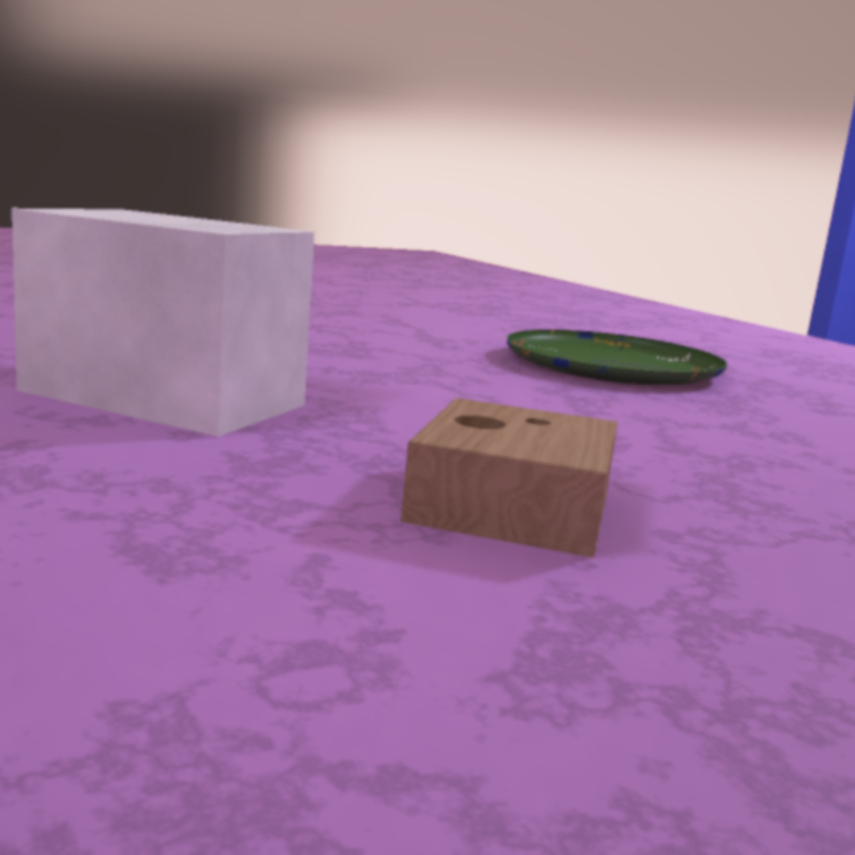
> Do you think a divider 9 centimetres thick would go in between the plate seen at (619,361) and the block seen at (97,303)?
Yes
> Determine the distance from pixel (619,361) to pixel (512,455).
33 centimetres
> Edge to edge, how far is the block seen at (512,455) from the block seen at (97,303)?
9 centimetres
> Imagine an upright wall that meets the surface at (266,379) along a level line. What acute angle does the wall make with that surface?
0 deg
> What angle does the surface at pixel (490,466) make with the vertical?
0 deg
